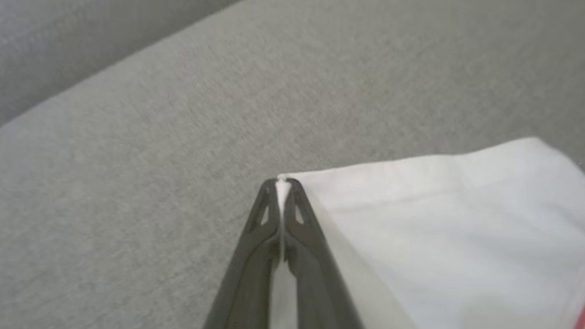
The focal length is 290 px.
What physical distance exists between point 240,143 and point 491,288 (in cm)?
11.5

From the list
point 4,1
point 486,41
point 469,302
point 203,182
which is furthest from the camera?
point 4,1

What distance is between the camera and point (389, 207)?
4.64 inches

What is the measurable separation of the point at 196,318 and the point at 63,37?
270 mm

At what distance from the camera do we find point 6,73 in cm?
22.6

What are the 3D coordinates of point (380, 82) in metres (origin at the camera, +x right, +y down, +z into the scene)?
(0.046, -0.042, 0.150)

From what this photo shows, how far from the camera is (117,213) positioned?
0.124 meters

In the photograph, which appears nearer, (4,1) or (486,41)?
(486,41)

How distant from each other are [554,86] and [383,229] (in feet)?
0.405

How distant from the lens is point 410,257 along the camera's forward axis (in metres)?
0.109

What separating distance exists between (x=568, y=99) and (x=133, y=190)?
21.8 cm

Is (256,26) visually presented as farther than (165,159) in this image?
Yes

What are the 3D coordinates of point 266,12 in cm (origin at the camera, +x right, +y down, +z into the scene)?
(-1.7, -9.8, 18.2)

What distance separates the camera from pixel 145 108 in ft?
0.491

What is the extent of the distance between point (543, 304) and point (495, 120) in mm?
81

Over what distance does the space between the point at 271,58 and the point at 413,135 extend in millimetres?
86

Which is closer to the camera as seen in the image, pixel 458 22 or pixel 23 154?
pixel 23 154

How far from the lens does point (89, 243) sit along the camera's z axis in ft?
0.389

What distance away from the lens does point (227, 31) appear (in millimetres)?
176

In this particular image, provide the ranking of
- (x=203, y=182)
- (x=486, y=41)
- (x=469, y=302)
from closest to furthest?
(x=469, y=302) → (x=203, y=182) → (x=486, y=41)

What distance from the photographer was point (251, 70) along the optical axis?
0.157 meters

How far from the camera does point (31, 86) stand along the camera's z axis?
0.239 m

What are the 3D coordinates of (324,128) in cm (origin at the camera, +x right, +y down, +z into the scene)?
(1.5, -1.7, 13.9)
